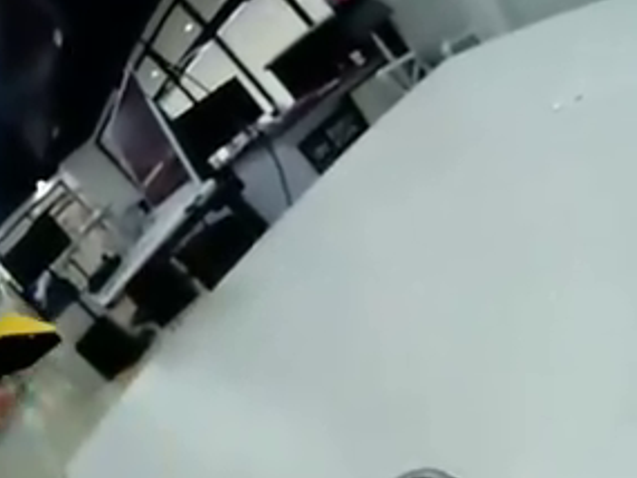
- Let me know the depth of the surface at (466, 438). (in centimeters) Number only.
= 19.6
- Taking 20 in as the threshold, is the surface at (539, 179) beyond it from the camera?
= no
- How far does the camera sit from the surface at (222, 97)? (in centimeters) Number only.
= 277.8
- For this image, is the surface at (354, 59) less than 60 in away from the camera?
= no
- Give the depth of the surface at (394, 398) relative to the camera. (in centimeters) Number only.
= 25.0
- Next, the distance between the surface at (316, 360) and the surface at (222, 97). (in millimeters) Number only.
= 2690
